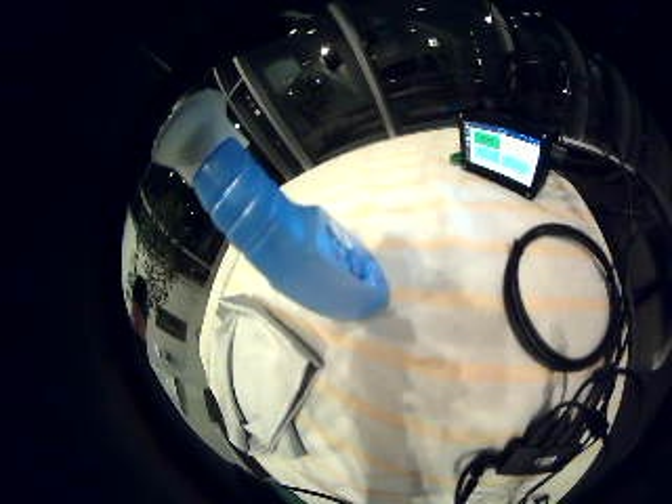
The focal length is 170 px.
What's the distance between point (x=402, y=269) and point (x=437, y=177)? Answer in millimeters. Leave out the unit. 178
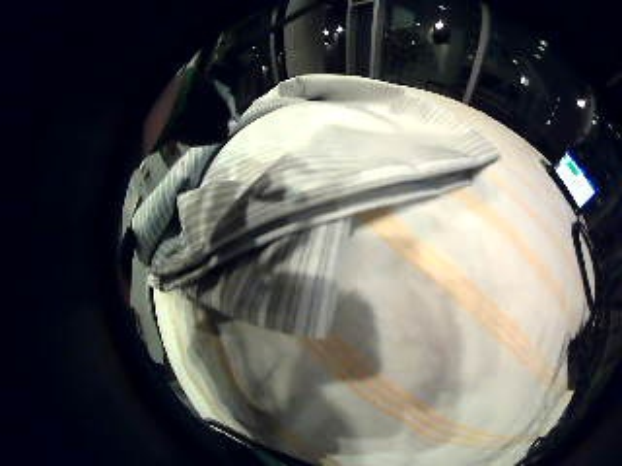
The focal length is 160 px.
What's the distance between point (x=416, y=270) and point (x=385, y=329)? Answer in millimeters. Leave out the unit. 36
